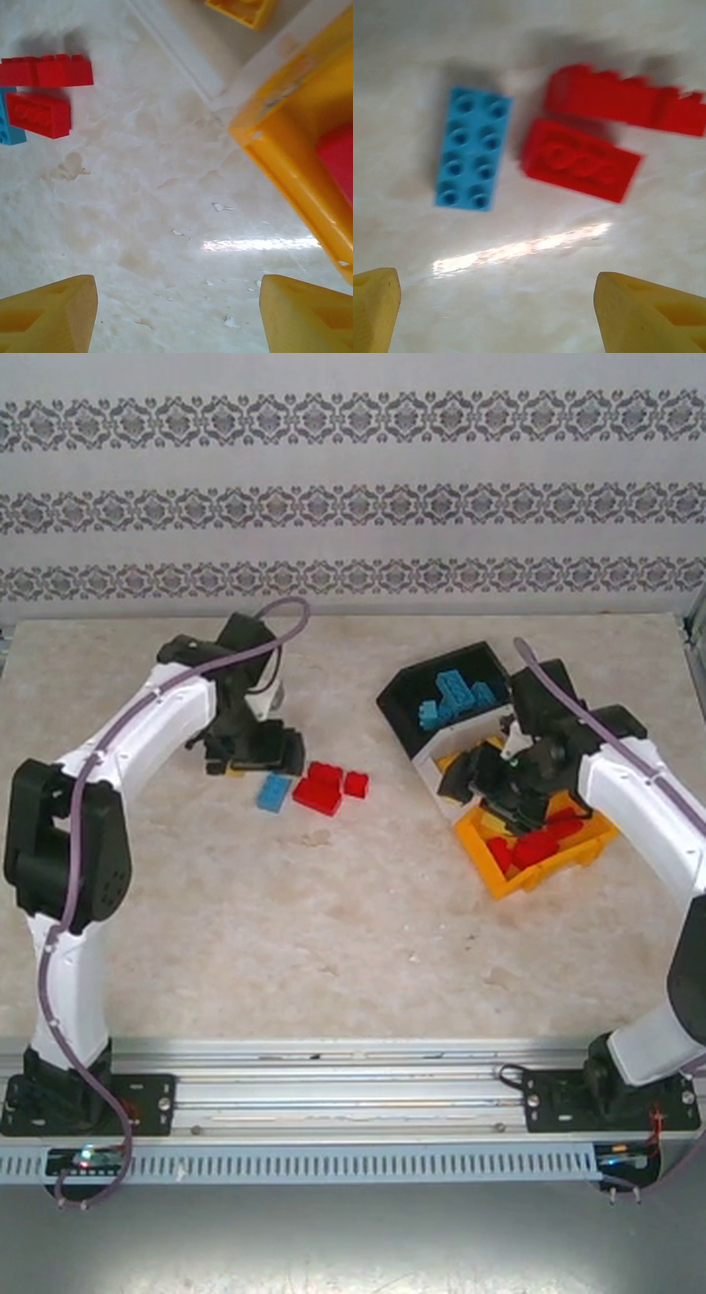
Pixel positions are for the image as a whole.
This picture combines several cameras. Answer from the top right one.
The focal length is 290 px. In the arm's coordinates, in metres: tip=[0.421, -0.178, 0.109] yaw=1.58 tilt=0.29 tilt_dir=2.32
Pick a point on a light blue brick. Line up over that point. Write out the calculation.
Light blue brick: pixel (473, 147)
Going straight down, the gripper lands at: (471, 210)
Offset right in the image: about 0.002 m
Offset up in the image: about 0.034 m
Image right, in the arm's axes = (cos(yaw), sin(yaw)) = (cos(1.58), sin(1.58)) = (-0.009, 1.000)
Image up, in the arm's axes = (-sin(yaw), cos(yaw)) = (-1.000, -0.009)
Move = offset right * image right + offset up * image up = 0.002 * (-0.009, 1.000) + 0.034 * (-1.000, -0.009) = (-0.034, 0.002) m
Goal = tip + move = (0.421, -0.178) + (-0.034, 0.002) = (0.387, -0.176) m
Distance to move = sqrt((-0.034)^2 + 0.002^2) = 0.034 m
Lined up before the move (within 0.02 m)? 0.034 >= 0.02, so no
